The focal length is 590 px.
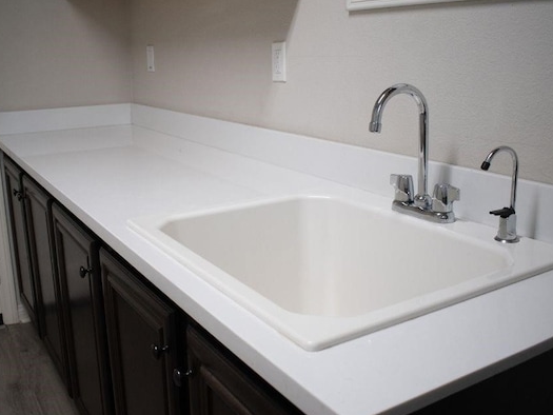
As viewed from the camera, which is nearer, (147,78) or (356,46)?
(356,46)

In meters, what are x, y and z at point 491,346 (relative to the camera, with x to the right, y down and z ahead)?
(0.25, 0.16, 0.71)

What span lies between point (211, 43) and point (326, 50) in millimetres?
659

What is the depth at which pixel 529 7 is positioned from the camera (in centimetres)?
102

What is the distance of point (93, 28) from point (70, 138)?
1.75ft

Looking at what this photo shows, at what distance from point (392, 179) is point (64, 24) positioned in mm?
1919

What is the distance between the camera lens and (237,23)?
73.9 inches

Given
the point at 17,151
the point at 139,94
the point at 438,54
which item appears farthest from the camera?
the point at 139,94

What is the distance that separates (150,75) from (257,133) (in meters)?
0.98

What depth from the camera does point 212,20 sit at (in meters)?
2.01

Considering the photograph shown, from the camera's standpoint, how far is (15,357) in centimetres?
241

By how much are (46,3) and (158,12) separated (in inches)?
20.4

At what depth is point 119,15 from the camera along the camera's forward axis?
267 cm

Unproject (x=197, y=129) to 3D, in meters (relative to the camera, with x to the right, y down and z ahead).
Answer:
(-0.29, -0.28, 2.13)

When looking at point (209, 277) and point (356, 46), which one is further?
point (356, 46)

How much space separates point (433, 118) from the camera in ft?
4.07

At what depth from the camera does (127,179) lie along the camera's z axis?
1.72m

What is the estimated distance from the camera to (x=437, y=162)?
1236mm

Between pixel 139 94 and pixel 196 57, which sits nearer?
pixel 196 57

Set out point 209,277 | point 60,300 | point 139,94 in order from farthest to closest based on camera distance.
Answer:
point 139,94, point 60,300, point 209,277

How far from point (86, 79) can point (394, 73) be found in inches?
69.2

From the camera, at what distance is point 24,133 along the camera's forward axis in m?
2.52

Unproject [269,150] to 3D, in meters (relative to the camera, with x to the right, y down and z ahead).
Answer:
(-0.02, -0.17, 1.74)
